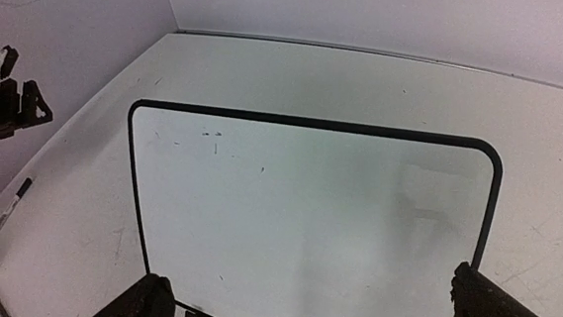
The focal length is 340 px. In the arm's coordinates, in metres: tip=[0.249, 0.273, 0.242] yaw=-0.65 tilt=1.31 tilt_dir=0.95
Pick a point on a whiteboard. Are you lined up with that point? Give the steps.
Whiteboard: at (307, 213)
Where the gripper would land if lowered straight down: below the image
Error right in the image ≈ -0.016 m
Error up in the image ≈ 0.097 m
Image right, in the arm's axes = (cos(yaw), sin(yaw)) = (cos(-0.65), sin(-0.65)) = (0.796, -0.605)
Image up, in the arm's axes = (-sin(yaw), cos(yaw)) = (0.605, 0.796)
Move = error right · image right + error up · image up = -0.016 · (0.796, -0.605) + 0.097 · (0.605, 0.796) = (0.046, 0.087) m
Target = tip + move = (0.249, 0.273) + (0.046, 0.087) = (0.295, 0.360) m
Distance to move = √(0.046² + 0.087²) = 0.098 m
Lined up (within 0.02 m)? 0.098 ≥ 0.02, so no
